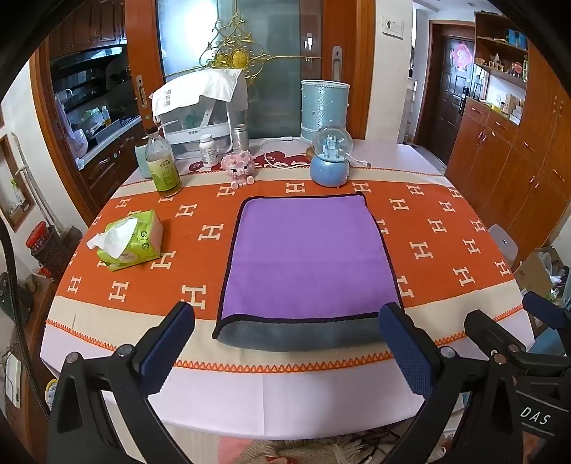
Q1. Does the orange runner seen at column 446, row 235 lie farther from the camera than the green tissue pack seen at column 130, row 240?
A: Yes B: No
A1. A: Yes

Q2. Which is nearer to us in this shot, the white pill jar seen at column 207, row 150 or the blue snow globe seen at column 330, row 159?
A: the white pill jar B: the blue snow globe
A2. B: the blue snow globe

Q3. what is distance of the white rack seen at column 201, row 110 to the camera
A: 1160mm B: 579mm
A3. B: 579mm

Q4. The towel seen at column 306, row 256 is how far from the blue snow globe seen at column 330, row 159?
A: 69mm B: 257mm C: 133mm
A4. B: 257mm

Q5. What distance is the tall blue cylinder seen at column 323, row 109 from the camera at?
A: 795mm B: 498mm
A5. B: 498mm

